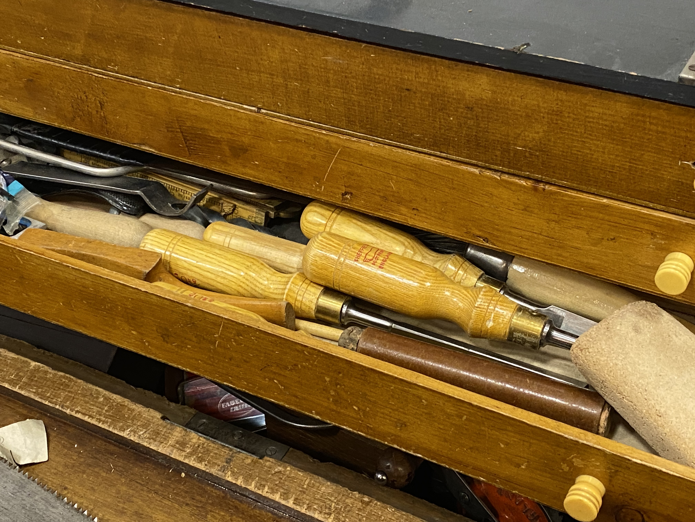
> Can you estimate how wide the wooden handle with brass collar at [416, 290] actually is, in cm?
3 cm
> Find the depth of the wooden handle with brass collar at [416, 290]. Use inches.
23 in
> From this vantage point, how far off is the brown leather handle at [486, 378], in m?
0.57 m
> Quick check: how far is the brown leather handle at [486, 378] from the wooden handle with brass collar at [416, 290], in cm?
6 cm
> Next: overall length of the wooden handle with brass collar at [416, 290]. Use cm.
14 cm
